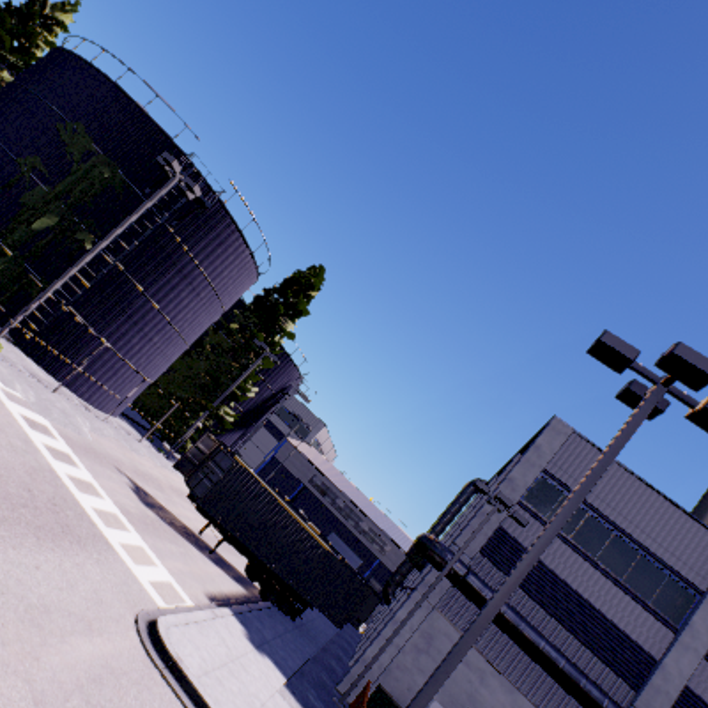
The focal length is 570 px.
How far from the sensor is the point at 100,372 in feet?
91.8

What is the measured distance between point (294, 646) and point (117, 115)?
24922 millimetres

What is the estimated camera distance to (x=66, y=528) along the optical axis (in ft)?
43.8

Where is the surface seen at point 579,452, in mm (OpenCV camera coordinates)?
(9790, 4197, 27690)

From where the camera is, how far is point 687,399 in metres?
10.4

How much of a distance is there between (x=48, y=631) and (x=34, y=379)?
16006 millimetres

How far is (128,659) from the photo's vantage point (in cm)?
1102

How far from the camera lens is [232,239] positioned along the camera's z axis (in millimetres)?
30027

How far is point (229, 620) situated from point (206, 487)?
6.60 metres

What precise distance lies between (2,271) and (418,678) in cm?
2482

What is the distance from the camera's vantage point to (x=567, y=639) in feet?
82.5

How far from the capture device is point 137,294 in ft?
89.7

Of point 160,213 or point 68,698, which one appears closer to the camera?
point 68,698

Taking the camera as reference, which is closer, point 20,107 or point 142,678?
point 142,678

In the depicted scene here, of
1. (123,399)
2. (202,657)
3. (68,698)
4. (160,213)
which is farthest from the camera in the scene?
(123,399)

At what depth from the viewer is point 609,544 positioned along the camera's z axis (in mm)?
26463

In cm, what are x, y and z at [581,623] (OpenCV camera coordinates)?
(874, 1057, 2534)

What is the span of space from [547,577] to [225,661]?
15683 mm

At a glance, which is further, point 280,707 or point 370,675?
point 370,675

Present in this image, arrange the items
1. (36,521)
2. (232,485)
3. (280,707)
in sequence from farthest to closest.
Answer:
1. (232,485)
2. (280,707)
3. (36,521)

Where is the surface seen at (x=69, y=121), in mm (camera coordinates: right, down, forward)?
(-13865, -11348, 24930)

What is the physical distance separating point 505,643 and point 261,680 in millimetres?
12539

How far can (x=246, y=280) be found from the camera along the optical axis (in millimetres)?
33843
